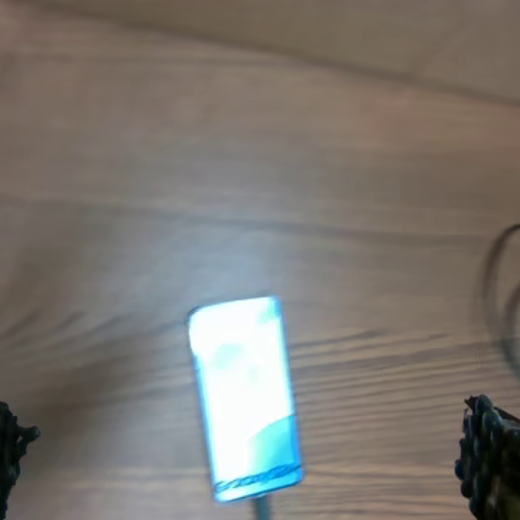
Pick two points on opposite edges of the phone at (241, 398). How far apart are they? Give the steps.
True span ~ 7.8 cm
Endpoints: (201, 405), (292, 391)
Span in the image = sqrt((292 - 201)**2 + (405 - 391)**2) = 92 px
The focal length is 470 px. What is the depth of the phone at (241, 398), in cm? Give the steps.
Depth = focal length * true span / span in the image = 470 * 7.8 / 92 = 39.8 cm
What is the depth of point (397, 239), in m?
0.45
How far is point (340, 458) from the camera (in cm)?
41.3
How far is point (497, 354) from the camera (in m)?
0.47
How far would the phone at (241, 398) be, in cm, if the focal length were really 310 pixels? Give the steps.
Depth = focal length * true span / span in the image = 310 * 7.8 / 92 = 26.3 cm
